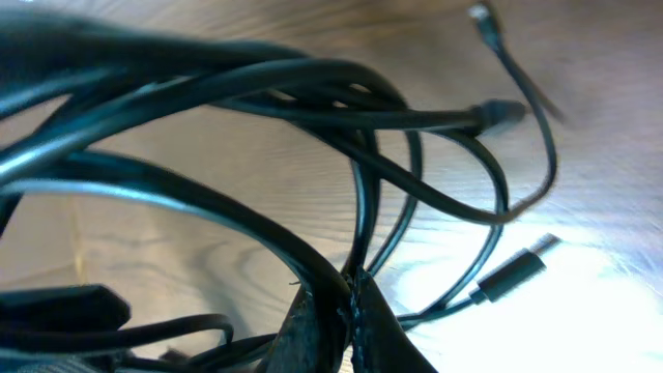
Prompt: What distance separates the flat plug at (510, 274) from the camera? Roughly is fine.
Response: Around 10 inches

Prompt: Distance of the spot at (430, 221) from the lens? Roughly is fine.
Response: Around 11 inches

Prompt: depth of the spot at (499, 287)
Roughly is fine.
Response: Around 10 inches

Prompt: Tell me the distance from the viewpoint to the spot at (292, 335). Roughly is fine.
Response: Around 3 inches

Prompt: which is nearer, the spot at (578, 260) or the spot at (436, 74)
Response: The spot at (578, 260)

